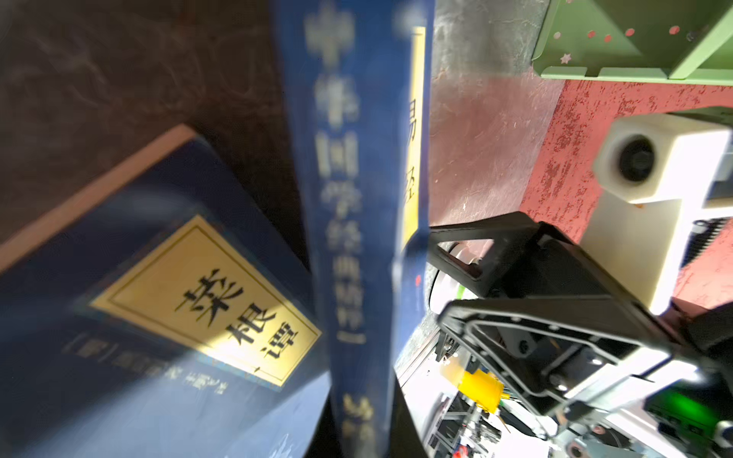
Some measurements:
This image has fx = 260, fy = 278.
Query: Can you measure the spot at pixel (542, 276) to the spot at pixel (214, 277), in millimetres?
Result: Straight-line distance, the spot at pixel (542, 276) to the spot at pixel (214, 277): 185 millimetres.
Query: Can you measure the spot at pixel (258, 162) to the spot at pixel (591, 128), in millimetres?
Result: Straight-line distance, the spot at pixel (258, 162) to the spot at pixel (591, 128): 703 millimetres.
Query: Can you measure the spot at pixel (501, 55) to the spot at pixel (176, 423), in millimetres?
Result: Straight-line distance, the spot at pixel (501, 55) to the spot at pixel (176, 423): 308 millimetres.
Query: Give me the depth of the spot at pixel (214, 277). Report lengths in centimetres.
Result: Measured from the camera, the spot at pixel (214, 277) is 8.1 centimetres away.
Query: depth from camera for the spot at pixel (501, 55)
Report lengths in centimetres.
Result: The range from the camera to the spot at pixel (501, 55) is 22.5 centimetres.
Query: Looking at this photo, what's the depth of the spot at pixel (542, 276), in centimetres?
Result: In this image, the depth of the spot at pixel (542, 276) is roughly 16.7 centimetres.
